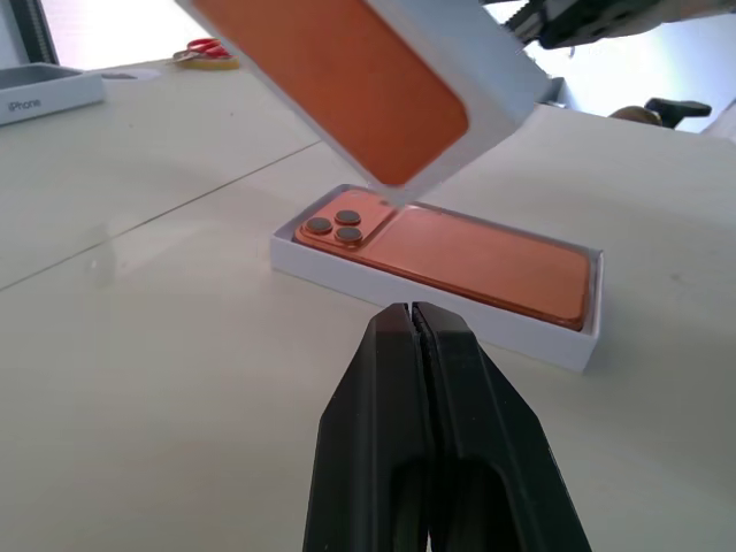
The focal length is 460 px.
Checking: how far is the phone @ (461, 255) from my camera right now, in cm? Return JSON.

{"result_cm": 24.7}

Checking: how far is pixel (535, 347) from my camera right now, in cm? Return JSON.

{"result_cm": 21.0}

Checking: how far is pixel (550, 293) from my camera right now, in cm? Return JSON.

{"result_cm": 22.3}

